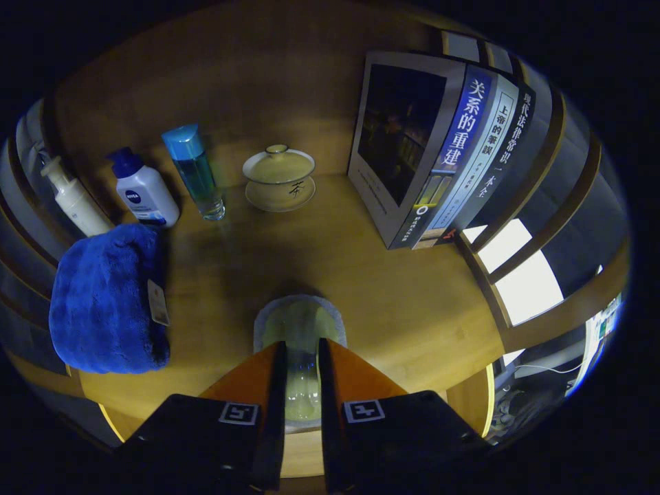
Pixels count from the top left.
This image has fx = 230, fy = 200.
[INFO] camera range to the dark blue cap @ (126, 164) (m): 0.14
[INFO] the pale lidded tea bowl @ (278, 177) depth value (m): 0.23
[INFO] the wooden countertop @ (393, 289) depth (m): 0.23
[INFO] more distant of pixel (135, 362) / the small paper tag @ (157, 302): small paper tag @ (157, 302)
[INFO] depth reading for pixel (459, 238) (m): 0.27
